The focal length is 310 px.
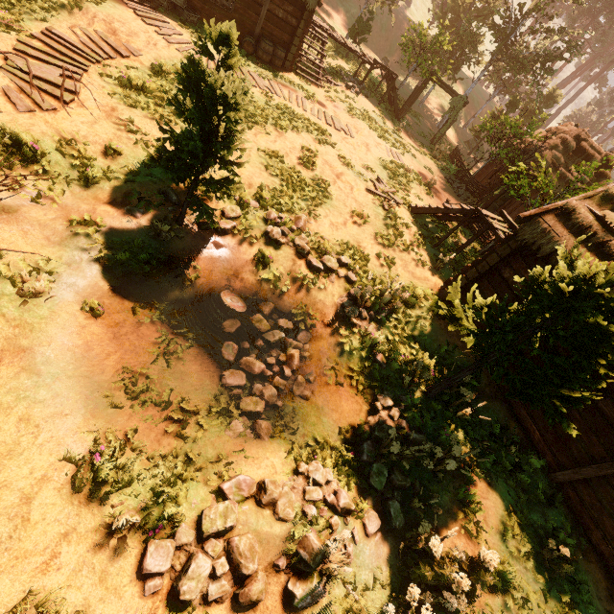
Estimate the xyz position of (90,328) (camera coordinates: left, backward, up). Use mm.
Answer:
(4077, -5785, -407)

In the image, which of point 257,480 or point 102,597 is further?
point 257,480

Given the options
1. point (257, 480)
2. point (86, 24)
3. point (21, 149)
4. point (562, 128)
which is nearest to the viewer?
point (257, 480)

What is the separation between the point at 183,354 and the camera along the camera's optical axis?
6.62 metres

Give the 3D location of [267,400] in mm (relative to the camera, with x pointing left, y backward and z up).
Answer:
(914, -7047, -2147)

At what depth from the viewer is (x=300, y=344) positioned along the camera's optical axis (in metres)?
8.37

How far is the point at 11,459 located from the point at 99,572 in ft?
6.29

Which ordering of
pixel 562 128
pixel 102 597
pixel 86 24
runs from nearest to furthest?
1. pixel 102 597
2. pixel 86 24
3. pixel 562 128

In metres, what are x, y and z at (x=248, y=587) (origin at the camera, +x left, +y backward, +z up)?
(0.84, -4.46, -4.08)

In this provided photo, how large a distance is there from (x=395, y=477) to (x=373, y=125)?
1971 centimetres

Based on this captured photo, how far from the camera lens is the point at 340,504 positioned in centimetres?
570

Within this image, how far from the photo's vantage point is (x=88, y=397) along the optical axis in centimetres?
519

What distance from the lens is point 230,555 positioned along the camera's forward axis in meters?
4.63

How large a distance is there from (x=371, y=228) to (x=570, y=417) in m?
8.22

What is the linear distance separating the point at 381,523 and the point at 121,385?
18.9ft

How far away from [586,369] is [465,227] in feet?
41.5

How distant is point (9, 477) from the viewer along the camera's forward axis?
13.3 ft

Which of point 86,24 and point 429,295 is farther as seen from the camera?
point 86,24

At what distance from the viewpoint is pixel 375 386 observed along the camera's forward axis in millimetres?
8555

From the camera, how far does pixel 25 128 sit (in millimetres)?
6996

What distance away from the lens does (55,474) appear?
4289 millimetres

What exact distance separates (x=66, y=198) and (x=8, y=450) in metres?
5.49

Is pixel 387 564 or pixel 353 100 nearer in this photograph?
pixel 387 564
